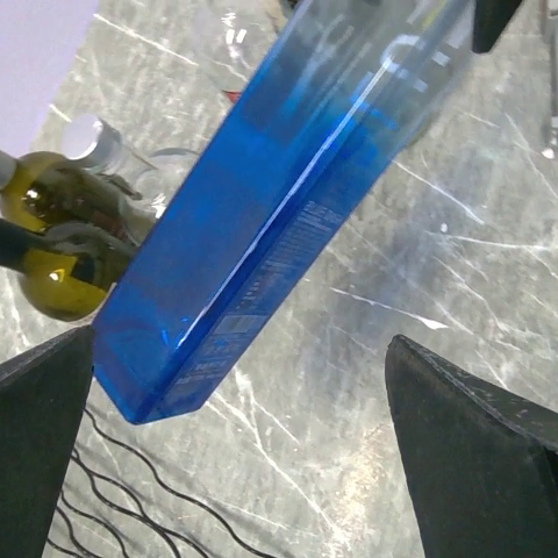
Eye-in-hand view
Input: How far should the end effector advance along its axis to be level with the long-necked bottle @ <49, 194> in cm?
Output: 20.5
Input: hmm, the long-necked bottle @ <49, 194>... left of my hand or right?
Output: left
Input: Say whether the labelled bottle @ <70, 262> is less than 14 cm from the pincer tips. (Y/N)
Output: N
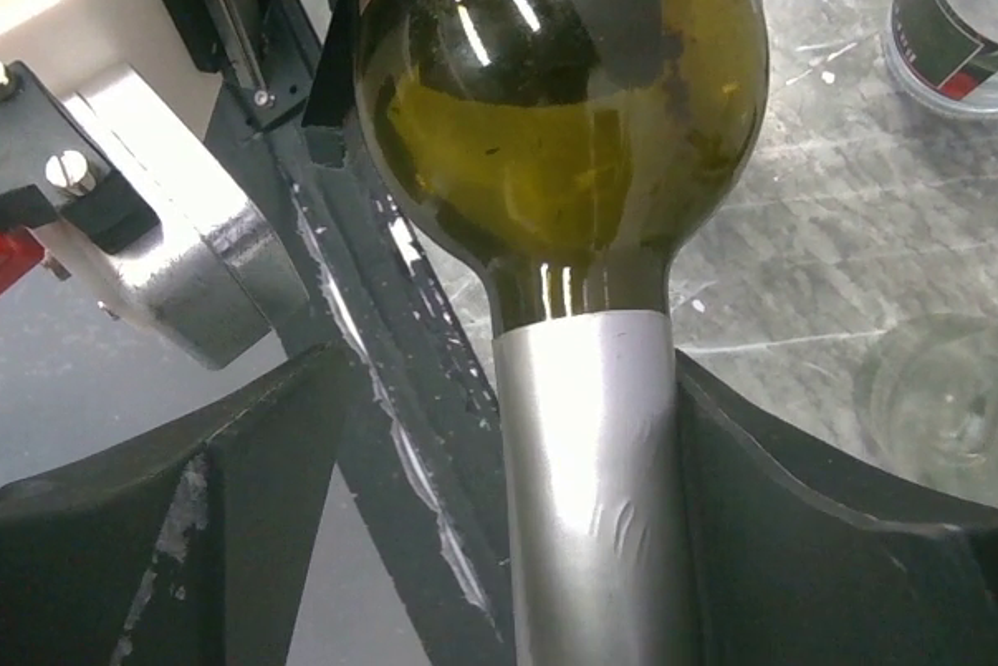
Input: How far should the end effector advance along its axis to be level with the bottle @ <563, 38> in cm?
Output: 0.9
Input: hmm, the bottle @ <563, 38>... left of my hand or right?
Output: right
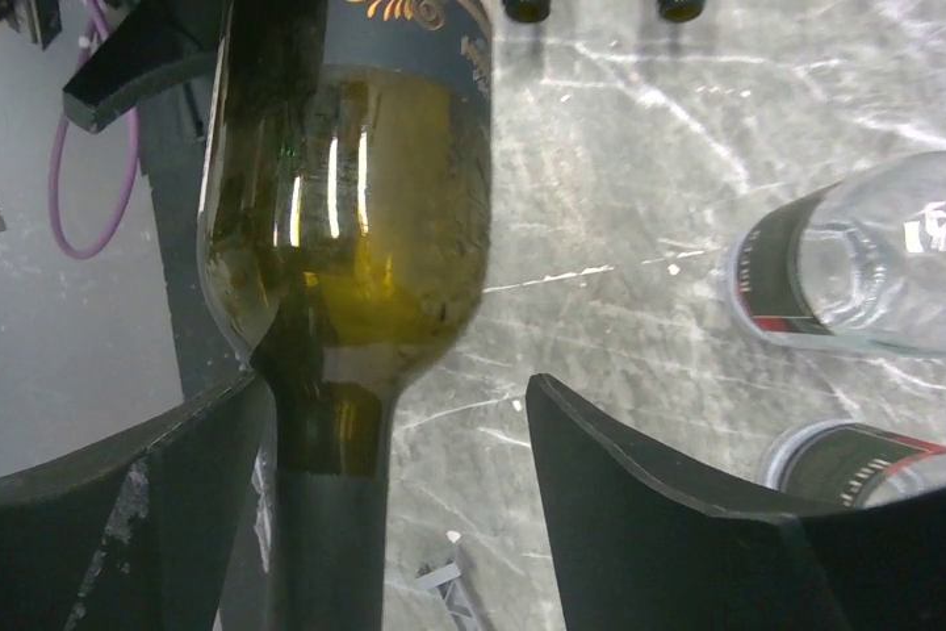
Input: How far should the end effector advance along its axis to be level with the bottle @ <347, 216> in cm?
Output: 1.2
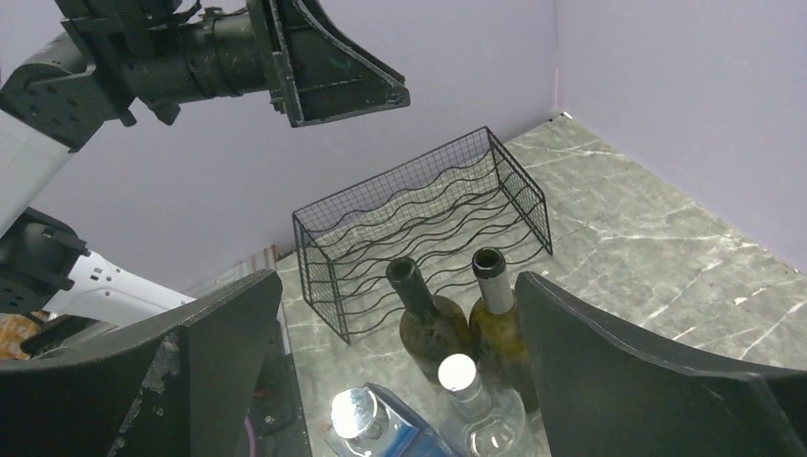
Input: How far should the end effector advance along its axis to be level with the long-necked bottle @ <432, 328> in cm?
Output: 10.7
